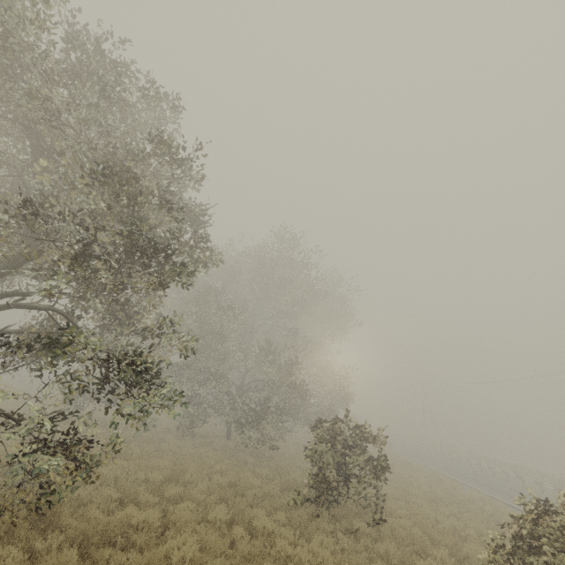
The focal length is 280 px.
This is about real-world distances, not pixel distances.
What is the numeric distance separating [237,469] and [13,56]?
15.5m

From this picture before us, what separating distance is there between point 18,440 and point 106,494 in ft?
24.5

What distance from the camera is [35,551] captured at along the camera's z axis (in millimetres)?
5805

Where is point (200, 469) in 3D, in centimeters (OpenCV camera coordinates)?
(-380, 870, 1316)

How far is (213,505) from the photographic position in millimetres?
8664

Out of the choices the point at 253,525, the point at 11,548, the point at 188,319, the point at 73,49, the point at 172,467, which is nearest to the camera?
the point at 11,548

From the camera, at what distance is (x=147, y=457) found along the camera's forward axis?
44.2ft

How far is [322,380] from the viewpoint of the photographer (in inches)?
1090

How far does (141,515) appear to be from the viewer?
7164mm

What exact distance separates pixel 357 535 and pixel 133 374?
9.18 metres

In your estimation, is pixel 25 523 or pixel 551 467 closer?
pixel 25 523

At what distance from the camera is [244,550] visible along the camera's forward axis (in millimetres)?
6773

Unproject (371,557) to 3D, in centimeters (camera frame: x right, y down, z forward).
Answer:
(254, 786, 808)

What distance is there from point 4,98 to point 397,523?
17.4m

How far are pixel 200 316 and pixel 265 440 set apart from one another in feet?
28.9

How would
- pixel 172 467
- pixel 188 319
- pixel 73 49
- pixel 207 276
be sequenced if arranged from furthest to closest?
1. pixel 207 276
2. pixel 188 319
3. pixel 172 467
4. pixel 73 49

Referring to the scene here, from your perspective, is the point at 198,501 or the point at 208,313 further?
the point at 208,313

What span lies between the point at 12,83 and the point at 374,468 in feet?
49.7

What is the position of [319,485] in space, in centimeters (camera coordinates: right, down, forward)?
(133, 737, 1023)

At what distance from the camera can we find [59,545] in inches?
241

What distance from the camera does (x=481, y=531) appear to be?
36.8 feet

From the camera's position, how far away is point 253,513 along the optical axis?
8719 millimetres

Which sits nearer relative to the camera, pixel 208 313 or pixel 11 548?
pixel 11 548
